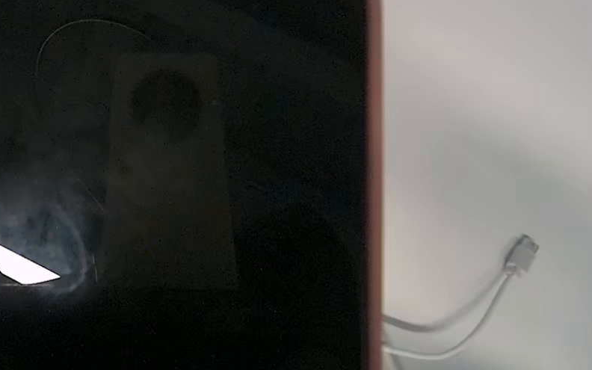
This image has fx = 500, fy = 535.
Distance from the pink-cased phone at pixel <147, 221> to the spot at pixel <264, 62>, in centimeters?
3 centimeters
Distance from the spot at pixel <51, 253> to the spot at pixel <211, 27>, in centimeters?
4 centimeters
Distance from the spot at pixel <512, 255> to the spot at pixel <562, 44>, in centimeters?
13 centimeters
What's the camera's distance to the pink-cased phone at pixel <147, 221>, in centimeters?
7 centimeters
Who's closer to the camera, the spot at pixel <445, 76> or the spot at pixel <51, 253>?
the spot at pixel <51, 253>
